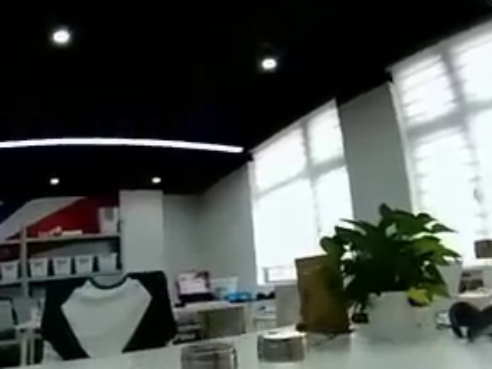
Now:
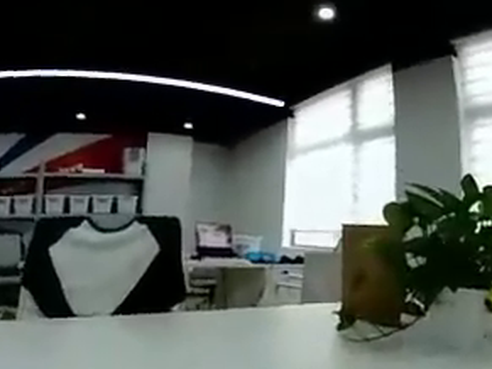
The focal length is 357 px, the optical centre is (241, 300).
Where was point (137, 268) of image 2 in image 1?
[135, 316]
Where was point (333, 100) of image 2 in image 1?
[287, 140]
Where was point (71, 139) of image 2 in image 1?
[48, 203]
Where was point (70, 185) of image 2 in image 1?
[52, 248]
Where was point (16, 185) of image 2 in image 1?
[0, 252]
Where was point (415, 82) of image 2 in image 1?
[358, 112]
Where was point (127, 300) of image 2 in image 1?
[130, 344]
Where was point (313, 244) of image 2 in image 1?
[285, 278]
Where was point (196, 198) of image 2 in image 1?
[171, 249]
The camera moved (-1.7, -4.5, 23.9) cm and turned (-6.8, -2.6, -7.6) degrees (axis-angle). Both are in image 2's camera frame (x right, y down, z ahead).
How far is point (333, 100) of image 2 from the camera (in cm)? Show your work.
Same point in image 1: (287, 140)
Lens distortion: too large to triangulate
Depth: about 320.2 cm
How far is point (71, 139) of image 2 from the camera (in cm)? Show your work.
Same point in image 1: (48, 203)
Lens distortion: too large to triangulate
Depth: about 425.5 cm
